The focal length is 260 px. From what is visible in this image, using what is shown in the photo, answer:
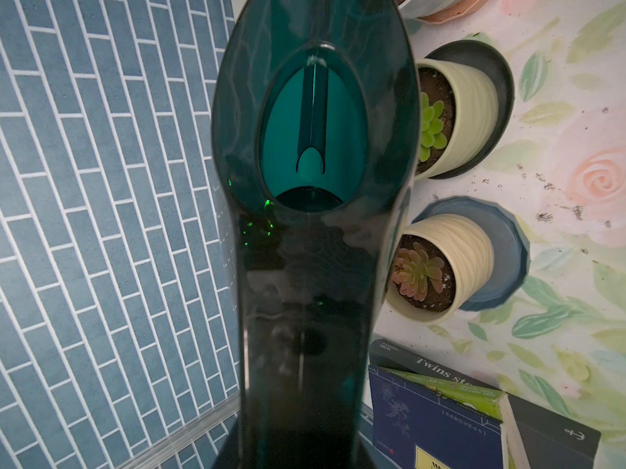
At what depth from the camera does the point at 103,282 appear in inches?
19.24

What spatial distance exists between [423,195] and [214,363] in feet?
1.980

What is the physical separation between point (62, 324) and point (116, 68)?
1.541ft

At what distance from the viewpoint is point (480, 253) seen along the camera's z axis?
0.977 ft

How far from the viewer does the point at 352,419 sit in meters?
0.055

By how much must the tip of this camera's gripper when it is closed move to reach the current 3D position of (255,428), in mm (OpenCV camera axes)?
(-5, -17, -38)

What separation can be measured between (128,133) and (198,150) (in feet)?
0.452

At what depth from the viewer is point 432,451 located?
358 millimetres

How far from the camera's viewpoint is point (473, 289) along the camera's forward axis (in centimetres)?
29.5

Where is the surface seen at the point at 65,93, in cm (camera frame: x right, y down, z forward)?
(-43.9, -23.4, 44.8)

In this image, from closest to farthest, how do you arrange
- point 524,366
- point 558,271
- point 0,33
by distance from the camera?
point 558,271 < point 524,366 < point 0,33

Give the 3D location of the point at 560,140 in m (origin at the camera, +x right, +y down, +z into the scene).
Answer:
(0.226, -0.080, 0.268)

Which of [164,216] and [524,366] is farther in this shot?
[164,216]

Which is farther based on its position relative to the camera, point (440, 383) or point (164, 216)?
point (164, 216)

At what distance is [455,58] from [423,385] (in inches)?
14.83

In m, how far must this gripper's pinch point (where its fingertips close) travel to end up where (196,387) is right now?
0.669

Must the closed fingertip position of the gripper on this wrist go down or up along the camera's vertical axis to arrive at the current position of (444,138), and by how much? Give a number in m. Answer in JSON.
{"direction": "up", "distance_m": 0.140}

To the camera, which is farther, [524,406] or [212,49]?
[212,49]

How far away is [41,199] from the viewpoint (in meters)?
0.429

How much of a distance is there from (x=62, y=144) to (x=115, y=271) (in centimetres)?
23.3

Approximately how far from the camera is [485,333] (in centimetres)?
35.4

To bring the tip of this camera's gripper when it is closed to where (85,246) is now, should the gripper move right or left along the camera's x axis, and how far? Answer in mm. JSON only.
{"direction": "left", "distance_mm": 428}

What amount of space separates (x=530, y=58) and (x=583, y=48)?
3.4 cm

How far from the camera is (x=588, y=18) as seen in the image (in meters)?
0.242

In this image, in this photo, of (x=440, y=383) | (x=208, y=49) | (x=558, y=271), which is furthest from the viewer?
(x=208, y=49)

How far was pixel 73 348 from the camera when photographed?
18.13 inches

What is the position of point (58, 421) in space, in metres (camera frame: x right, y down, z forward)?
(-0.494, 0.339, 0.450)
